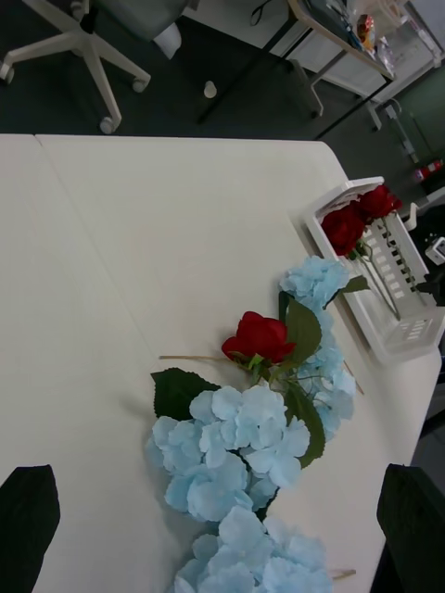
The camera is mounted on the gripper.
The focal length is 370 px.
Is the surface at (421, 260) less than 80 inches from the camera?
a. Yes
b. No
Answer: a. Yes
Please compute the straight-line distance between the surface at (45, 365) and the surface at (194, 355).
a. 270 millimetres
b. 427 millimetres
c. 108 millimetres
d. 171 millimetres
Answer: d. 171 millimetres
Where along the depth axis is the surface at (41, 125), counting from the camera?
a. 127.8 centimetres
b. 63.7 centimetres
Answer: a. 127.8 centimetres
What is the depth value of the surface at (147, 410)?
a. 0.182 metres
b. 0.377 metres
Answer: b. 0.377 metres
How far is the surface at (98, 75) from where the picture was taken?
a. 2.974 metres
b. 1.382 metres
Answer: b. 1.382 metres
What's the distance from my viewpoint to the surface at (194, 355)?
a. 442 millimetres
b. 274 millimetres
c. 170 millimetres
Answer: a. 442 millimetres
